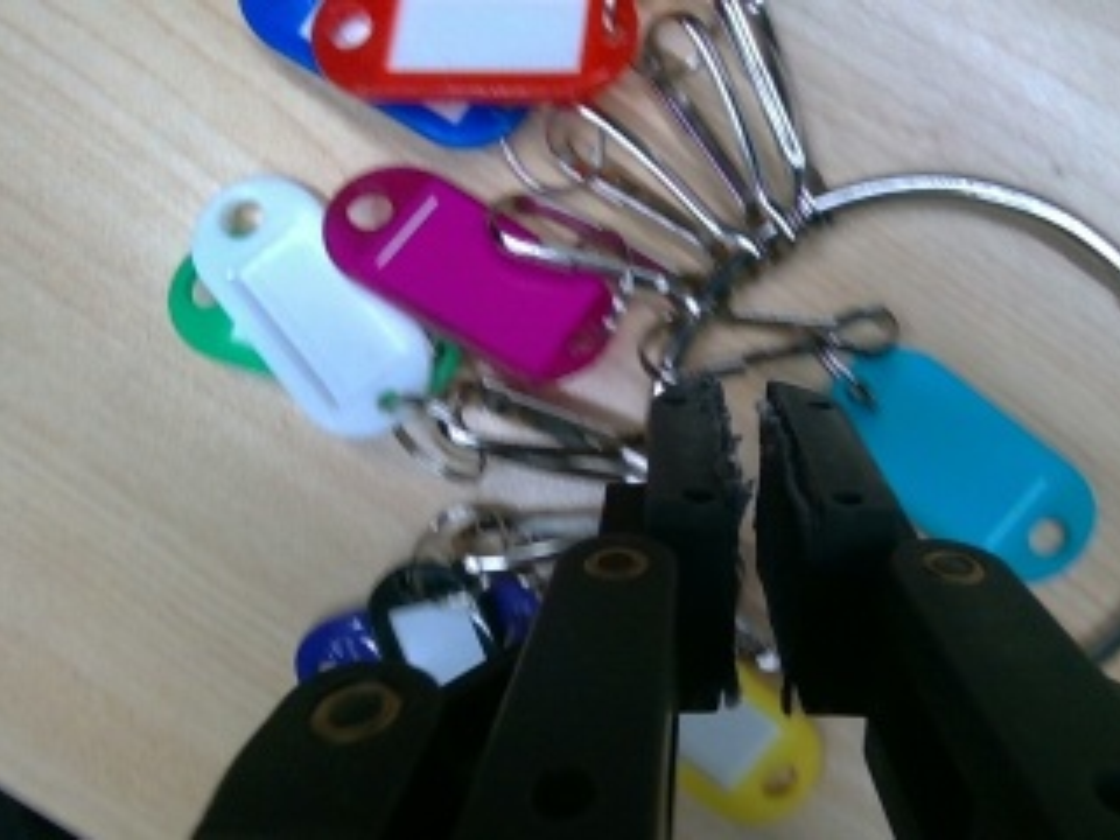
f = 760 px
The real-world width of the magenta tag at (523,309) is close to 16 mm.
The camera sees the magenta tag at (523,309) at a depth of 116 mm.
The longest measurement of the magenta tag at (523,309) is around 49 mm.
